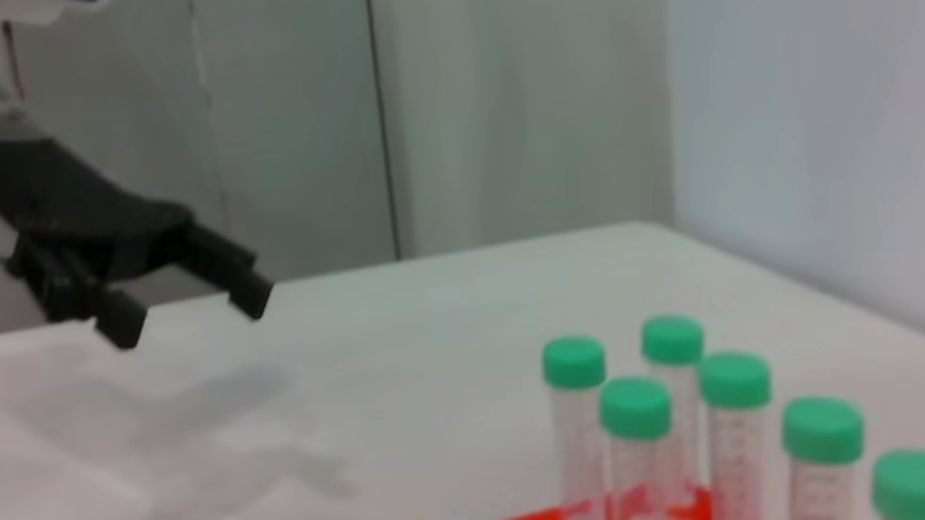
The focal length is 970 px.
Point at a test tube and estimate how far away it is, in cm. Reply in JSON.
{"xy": [824, 430], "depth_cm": 27.2}
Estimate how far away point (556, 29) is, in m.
1.146
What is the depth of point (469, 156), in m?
1.444
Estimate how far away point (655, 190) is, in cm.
101.6
